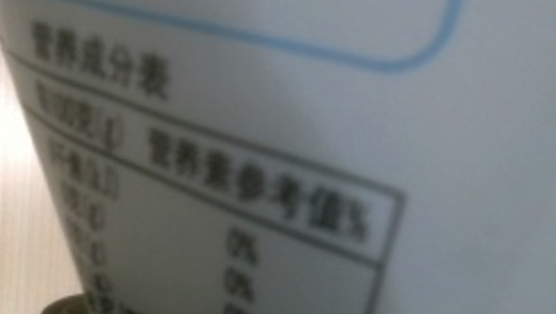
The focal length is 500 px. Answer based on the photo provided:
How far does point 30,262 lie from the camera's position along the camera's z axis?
27.1cm

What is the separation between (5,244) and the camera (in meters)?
0.240

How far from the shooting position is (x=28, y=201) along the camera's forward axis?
267 millimetres

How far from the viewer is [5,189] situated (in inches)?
9.41

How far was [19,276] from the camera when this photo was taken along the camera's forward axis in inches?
10.08

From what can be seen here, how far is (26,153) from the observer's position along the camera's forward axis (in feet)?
0.858

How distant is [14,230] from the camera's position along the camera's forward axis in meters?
0.251

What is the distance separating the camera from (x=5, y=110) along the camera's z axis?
237 millimetres
